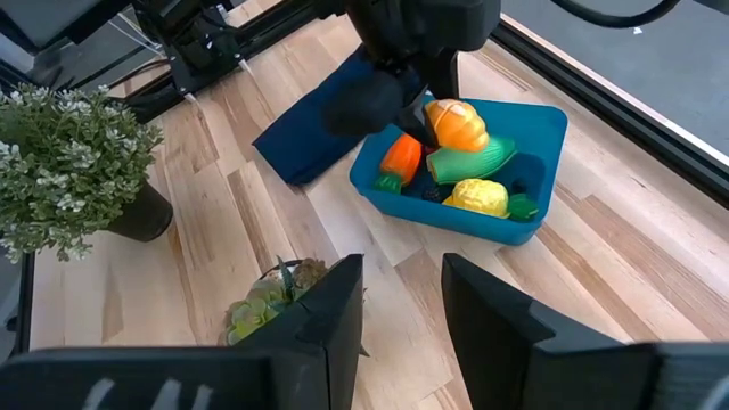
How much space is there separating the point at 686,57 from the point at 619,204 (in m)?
1.536

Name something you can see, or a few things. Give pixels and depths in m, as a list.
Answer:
- orange carrot (401, 154): 0.408 m

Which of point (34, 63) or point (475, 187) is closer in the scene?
point (475, 187)

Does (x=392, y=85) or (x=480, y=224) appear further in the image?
(x=480, y=224)

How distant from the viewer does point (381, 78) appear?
276 mm

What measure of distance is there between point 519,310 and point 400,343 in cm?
29.7

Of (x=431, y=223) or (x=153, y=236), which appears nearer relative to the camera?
(x=431, y=223)

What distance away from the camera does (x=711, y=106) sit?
1.283m

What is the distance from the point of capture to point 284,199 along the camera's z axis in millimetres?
469

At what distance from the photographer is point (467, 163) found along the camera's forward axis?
0.373 meters

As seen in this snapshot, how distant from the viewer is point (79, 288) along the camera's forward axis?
49.3cm

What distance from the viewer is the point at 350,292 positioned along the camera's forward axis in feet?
0.262

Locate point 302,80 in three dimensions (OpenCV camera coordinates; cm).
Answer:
(-10.9, -19.5, 57.3)

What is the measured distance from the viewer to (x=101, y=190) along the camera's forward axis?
1.201 feet

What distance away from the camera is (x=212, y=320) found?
414 millimetres

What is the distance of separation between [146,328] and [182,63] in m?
0.449

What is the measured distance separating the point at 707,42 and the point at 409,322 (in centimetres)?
180.0

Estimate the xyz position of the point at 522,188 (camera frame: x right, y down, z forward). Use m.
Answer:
(0.152, -0.018, 0.376)
